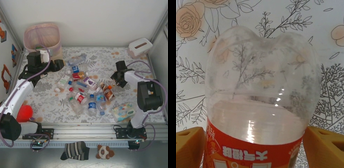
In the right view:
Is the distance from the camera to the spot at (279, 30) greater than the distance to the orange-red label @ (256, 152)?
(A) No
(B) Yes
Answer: B
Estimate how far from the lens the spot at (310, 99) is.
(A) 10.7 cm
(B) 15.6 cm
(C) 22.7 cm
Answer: A
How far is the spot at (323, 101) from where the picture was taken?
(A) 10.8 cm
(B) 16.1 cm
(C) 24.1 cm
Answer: A
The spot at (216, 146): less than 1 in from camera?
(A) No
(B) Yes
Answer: A
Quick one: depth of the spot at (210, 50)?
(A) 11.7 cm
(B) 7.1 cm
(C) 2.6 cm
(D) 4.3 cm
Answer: A
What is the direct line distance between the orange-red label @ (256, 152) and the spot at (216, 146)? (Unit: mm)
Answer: 19 mm
